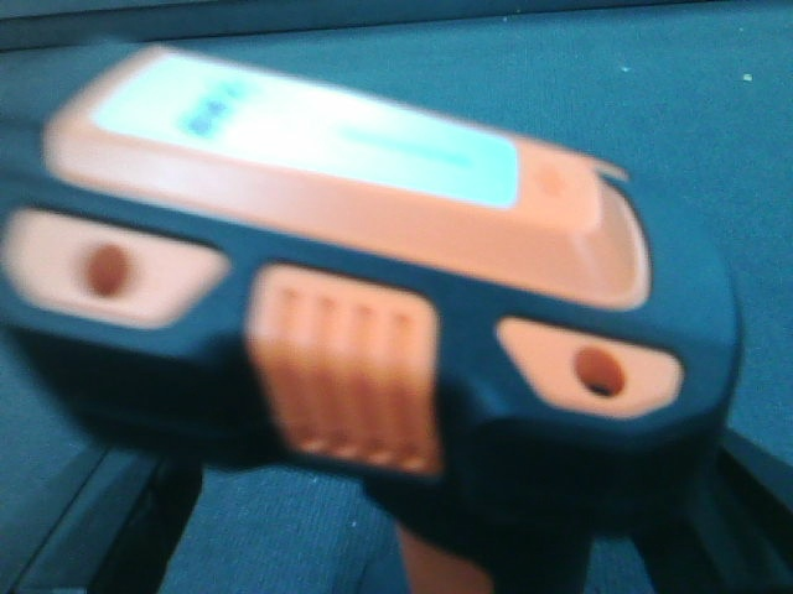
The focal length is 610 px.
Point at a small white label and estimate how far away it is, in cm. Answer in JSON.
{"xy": [238, 111], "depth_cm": 6.5}
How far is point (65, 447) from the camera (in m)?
0.27
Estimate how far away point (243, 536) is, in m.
0.23
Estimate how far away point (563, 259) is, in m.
0.06
